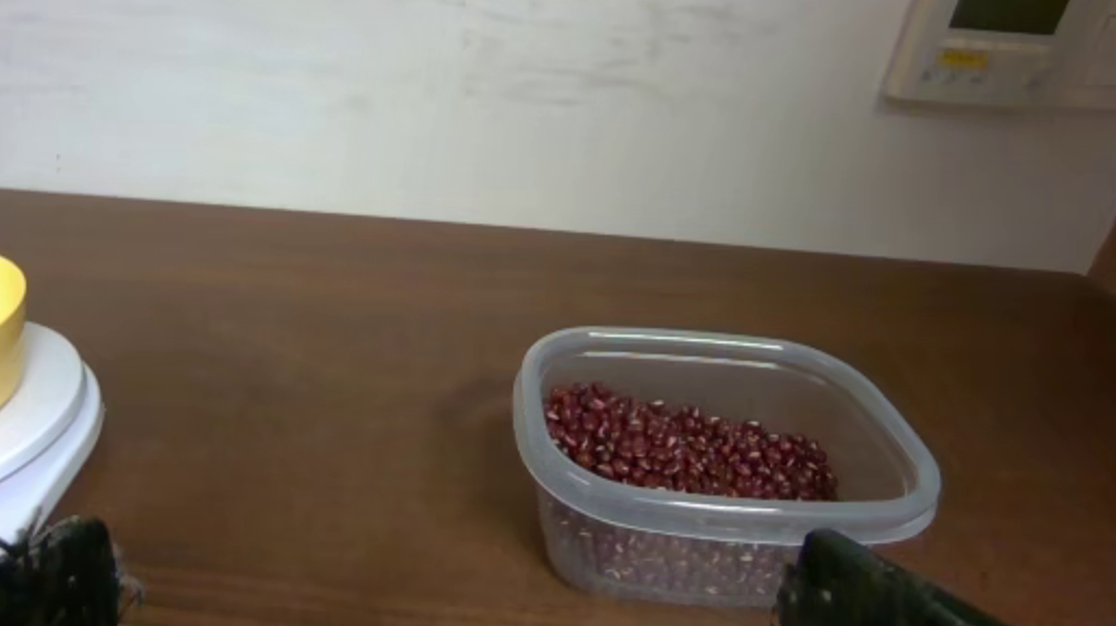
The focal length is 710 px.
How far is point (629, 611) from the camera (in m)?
0.291
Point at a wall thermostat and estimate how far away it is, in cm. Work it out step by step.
Position in the image: (1010, 11)
Edge pixels: (911, 9), (1102, 23)
Apparent size = sqrt((1102 - 911)**2 + (23 - 9)**2) = 192 px
Real size ~ 14.5 cm
Distance = focal length * real size / apparent size = 710 * 14.5 / 192 = 53.6 cm
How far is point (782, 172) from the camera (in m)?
0.604
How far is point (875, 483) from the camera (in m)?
0.293
